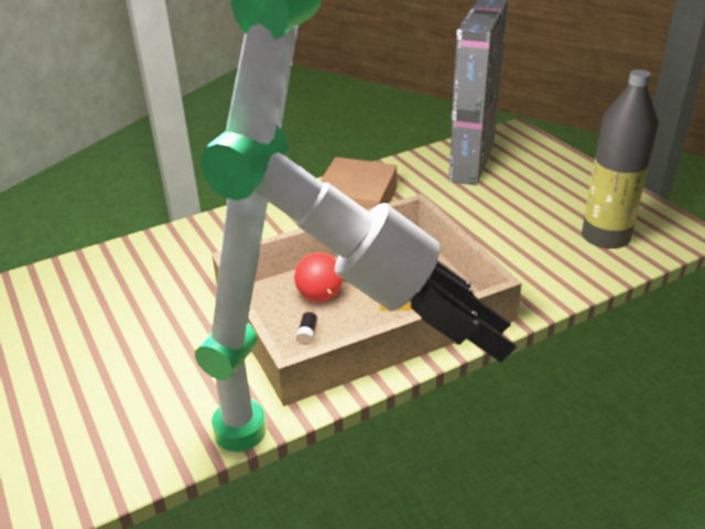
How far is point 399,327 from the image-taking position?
1.08 meters

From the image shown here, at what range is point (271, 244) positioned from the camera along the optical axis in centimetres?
125.9

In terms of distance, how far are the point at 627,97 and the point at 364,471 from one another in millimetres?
1214

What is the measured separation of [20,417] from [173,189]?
163.9 cm

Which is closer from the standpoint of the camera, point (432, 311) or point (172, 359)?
point (432, 311)

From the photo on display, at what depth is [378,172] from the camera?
4.832 feet

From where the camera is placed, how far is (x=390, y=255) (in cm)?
65.7

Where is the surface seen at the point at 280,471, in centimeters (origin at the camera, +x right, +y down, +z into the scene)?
(-19.3, 55.2, 201.0)

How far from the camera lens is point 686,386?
7.293 ft

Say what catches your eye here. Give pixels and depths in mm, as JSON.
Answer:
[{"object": "bottle", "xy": [620, 165], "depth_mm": 1247}, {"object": "battery", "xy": [306, 327], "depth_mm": 1148}, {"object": "box", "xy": [476, 89], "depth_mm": 1412}]

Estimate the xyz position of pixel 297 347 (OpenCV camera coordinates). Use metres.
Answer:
(-0.083, 0.127, 1.151)

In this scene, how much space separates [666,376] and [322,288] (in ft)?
4.87

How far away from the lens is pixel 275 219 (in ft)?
4.75

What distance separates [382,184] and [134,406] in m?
0.63

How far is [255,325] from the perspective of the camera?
1.08 meters

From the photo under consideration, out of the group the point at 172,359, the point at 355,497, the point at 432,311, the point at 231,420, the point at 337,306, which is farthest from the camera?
the point at 355,497

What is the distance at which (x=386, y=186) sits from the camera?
142.8 cm

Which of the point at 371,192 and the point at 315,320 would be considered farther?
the point at 371,192
